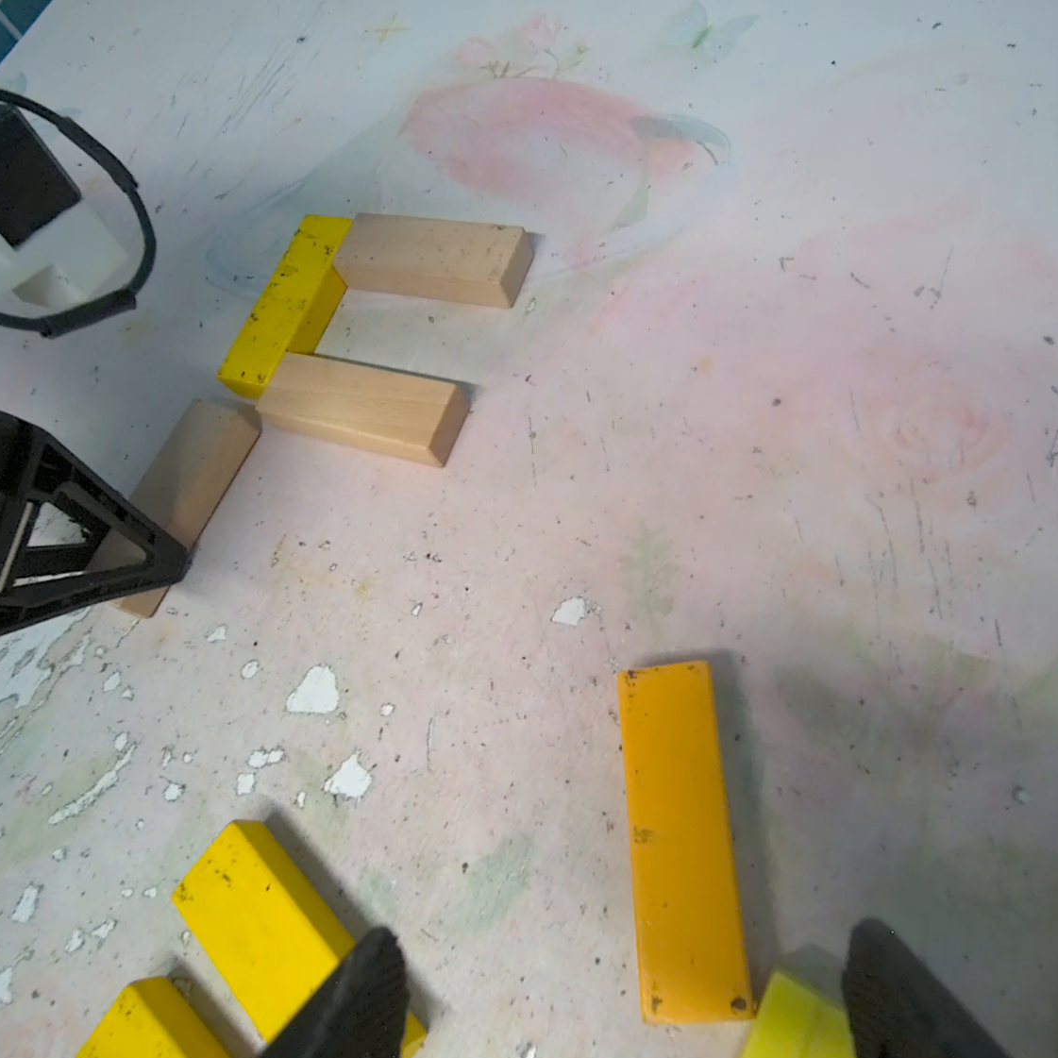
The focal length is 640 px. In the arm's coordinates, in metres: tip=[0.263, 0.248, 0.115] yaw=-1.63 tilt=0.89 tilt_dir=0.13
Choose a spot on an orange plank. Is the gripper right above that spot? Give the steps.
Orange plank: at (682, 843)
Going straight down, the gripper lands at: (681, 916)
Error right in the image ≈ 0.001 m
Error up in the image ≈ 0.017 m
Image right, in the arm's axes = (cos(yaw), sin(yaw)) = (cos(-1.63), sin(-1.63)) = (-0.059, -0.998)
Image up, in the arm's axes = (-sin(yaw), cos(yaw)) = (0.998, -0.059)
Move = error right · image right + error up · image up = 0.001 · (-0.059, -0.998) + 0.017 · (0.998, -0.059) = (0.017, -0.002) m
New position = tip + move = (0.263, 0.248) + (0.017, -0.002) = (0.280, 0.246) m
Length of the move = √(0.017² + (-0.002)²) = 0.017 m
Lined up (within 0.02 m)? 0.017 < 0.02, so yes
